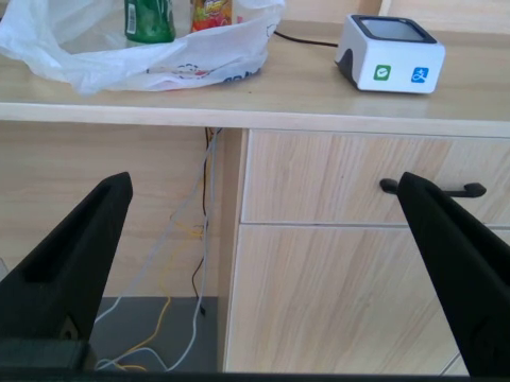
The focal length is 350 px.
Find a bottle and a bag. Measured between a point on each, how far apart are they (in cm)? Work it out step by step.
Bottle: pixel (149, 25), depth: about 45.3 cm
Bag: pixel (182, 67), depth: about 36.0 cm
Gap across the image: about 11.0 cm
Depth gap = 45.3 - 36.0 = 9.3 cm
Distance = sqrt(gap across the image^2 + depth gap^2) = sqrt(11.0^2 + 9.3^2) = 14.4 cm
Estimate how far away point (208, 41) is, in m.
0.37
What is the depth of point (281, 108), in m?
0.36
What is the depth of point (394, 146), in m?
0.39
